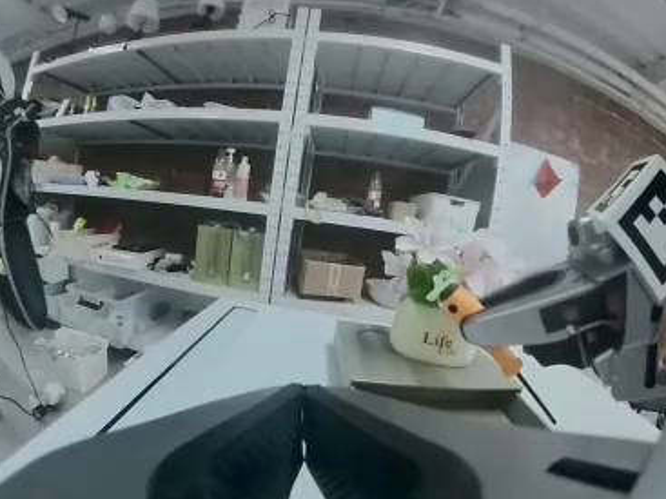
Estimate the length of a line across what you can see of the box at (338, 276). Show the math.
Physical span ≈ 29.2 cm
Endpoints: (300, 271), (361, 280)
Span in pixels = √((361 - 300)² + (280 - 271)²) = 62 px
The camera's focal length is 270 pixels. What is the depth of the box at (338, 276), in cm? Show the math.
Distance = focal length · physical span / span in pixels = 270 · 29.2 / 62 = 127.2 cm
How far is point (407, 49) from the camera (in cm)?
101.6
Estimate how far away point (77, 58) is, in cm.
120.8
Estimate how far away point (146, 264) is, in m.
1.39
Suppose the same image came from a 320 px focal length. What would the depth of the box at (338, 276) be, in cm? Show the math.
Distance = focal length · physical span / span in pixels = 320 · 29.2 / 62 = 150.7 cm
